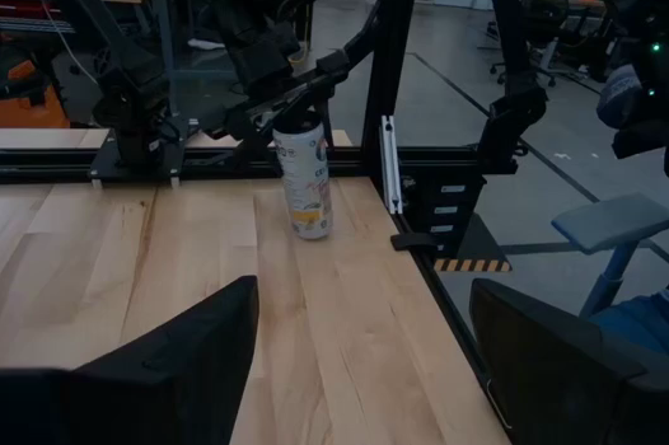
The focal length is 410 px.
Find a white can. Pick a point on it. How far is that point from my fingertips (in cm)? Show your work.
Where the fingertips would meet: at (375, 300), depth ~ 11.0 cm
White can: at (299, 136), depth ~ 44.6 cm
Ahead = object depth - fingertip depth = 44.6 - 11.0 = 33.6 cm
Right of the fingertips ~ -5.1 cm
Down from the fingertips ~ -11.9 cm
Total distance = sqrt(ahead**2 + right**2 + down**2) = sqrt(33.6**2 + (-5.1)**2 + (-11.9)**2) = 36.0 cm
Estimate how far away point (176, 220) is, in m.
0.552
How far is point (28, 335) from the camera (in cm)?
38.7
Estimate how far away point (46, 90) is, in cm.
209.3
